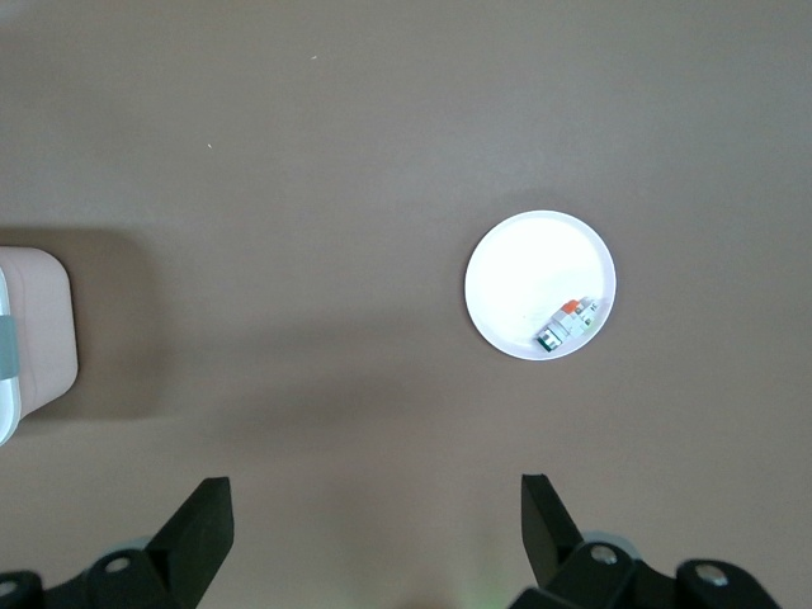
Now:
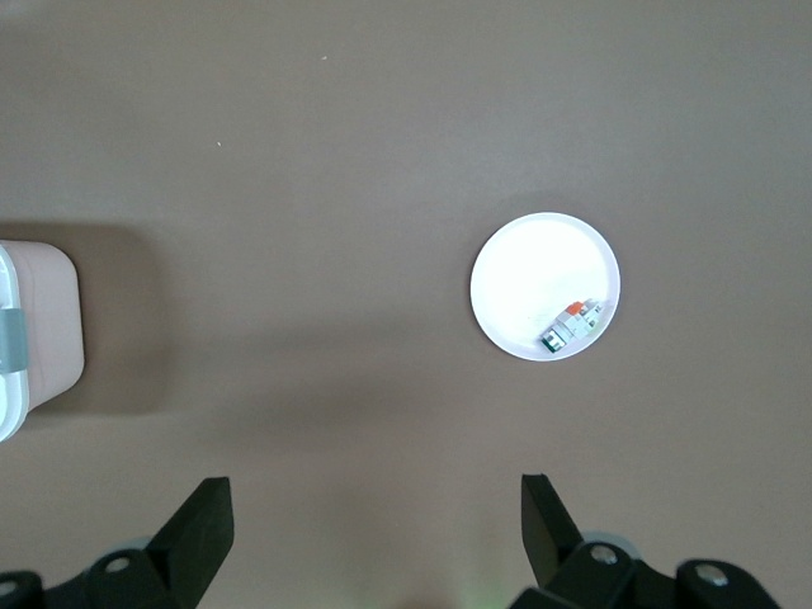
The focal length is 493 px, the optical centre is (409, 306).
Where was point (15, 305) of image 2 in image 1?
[5, 312]
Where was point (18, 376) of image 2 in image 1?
[9, 383]
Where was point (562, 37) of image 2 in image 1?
[554, 32]
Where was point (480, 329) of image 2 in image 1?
[475, 328]
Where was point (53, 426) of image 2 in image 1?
[49, 432]
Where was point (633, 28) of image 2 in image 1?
[626, 22]
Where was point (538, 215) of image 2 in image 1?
[533, 213]
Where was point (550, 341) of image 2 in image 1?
[545, 340]
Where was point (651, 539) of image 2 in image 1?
[651, 538]
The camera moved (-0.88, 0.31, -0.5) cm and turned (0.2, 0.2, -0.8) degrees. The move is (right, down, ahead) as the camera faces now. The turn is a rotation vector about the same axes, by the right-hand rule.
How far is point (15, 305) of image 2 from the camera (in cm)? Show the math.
Match in image 1: (5, 312)
Lens distortion: small
Without the rotation = (5, 312) rotated by (-0.2, -0.2, 0.8) degrees = (2, 308)
Disparity in x = 2 - 15 = -13 px
Pixels from centre = 2 - 409 = -407 px
Depth = (focal length · move right - pixels from centre · move ahead) / disparity = (493 · (-0.88) - (-407) · (-0.5)) / (-13) = (-433.84 - 203.5) / (-13) = -637.34 / (-13) = 49.0 cm
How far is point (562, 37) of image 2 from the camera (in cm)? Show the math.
Match in image 1: (554, 32)
Lens distortion: small
Without the rotation = (554, 32) rotated by (-0.2, -0.2, 0.8) degrees = (556, 37)
Disparity in x = 556 - 562 = -6 px, too small to triangulate
Depth ≈ 58.1 cm
